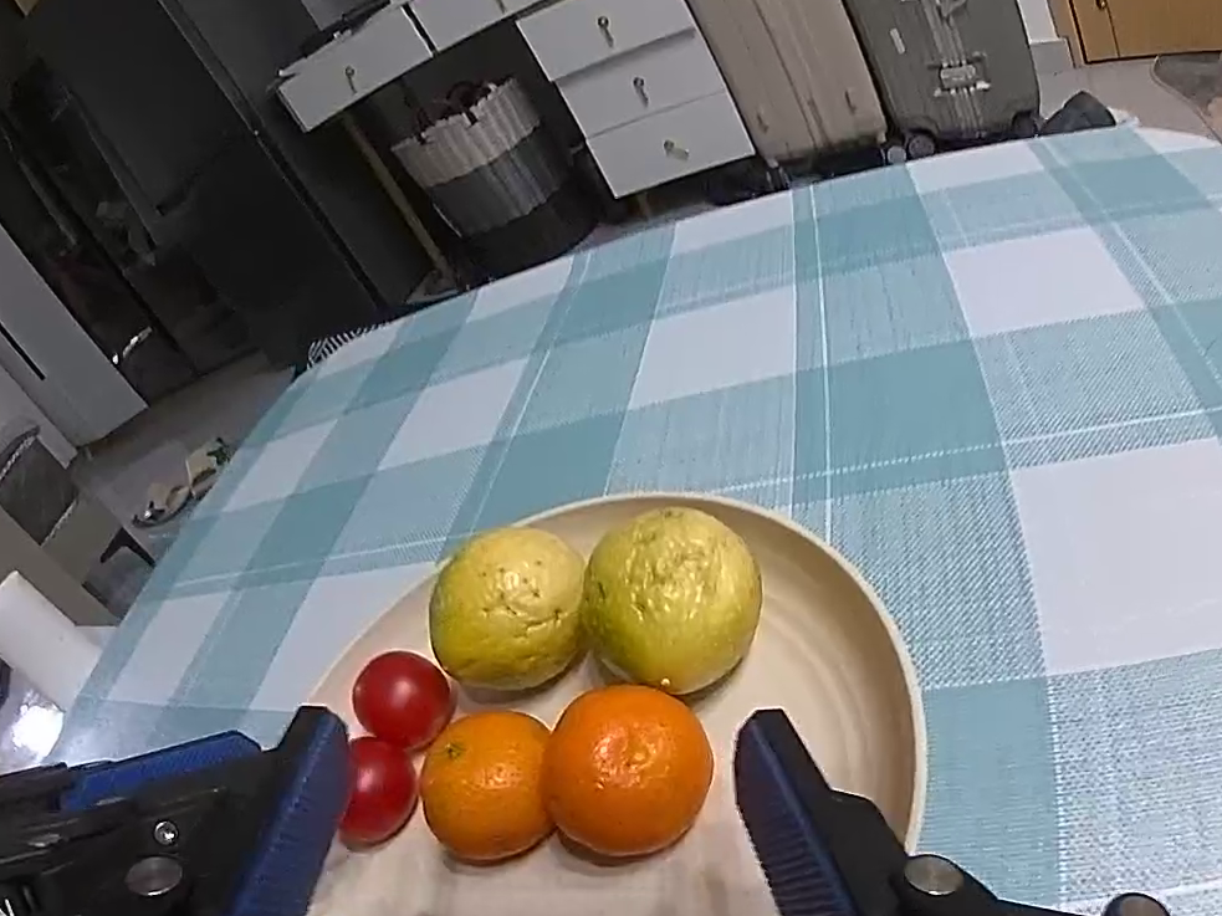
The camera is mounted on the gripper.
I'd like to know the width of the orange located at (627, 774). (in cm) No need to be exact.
4
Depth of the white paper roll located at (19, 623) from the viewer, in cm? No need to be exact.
56
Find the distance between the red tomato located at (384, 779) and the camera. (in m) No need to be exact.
0.21
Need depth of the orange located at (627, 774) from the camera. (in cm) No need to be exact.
16
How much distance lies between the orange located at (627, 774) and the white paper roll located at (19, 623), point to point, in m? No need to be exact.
0.62
